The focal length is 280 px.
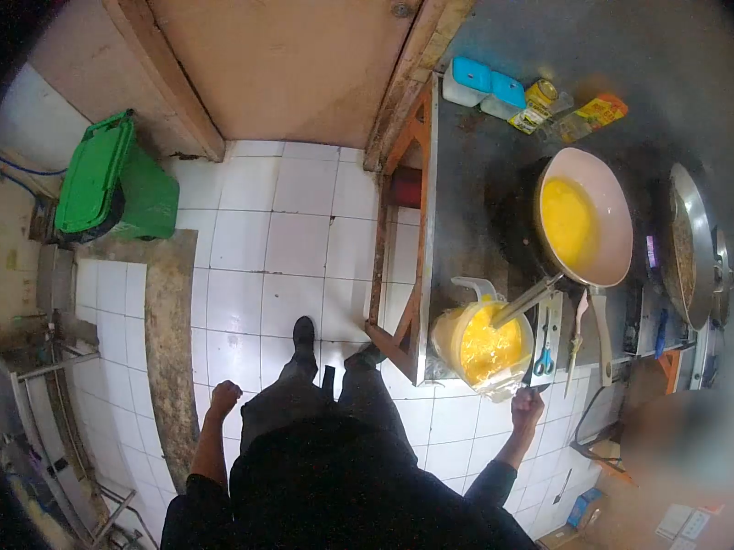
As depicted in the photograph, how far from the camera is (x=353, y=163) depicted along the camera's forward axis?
1415 mm

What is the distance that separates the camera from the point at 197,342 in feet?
4.084

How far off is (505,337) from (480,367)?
0.223 feet

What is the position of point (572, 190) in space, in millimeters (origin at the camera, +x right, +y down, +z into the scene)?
(440, -192, 474)

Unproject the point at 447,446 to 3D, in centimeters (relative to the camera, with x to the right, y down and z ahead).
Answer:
(44.4, 99.2, 136.2)

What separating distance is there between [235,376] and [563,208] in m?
1.478

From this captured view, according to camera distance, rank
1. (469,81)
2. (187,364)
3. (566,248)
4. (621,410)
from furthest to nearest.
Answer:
(621,410), (187,364), (469,81), (566,248)

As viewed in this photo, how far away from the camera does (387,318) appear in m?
1.364

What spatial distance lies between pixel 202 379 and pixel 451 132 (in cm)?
151.0

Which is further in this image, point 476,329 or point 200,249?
point 200,249

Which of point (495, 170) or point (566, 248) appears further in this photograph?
point (495, 170)

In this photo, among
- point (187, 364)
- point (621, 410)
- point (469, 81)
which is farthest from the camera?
point (621, 410)

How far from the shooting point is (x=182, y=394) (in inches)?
46.47

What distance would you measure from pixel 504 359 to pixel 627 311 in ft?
2.324

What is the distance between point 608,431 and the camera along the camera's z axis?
146.8 cm

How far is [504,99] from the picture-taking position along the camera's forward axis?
56.3cm

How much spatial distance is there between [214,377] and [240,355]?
20.3cm

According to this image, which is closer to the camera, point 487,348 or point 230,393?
point 487,348

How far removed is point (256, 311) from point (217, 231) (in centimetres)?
46.0

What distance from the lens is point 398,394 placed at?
135.9cm

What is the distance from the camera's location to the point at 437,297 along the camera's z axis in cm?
58.8

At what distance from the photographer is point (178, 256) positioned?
1.254m

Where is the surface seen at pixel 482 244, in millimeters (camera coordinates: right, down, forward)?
(259, -71, 599)
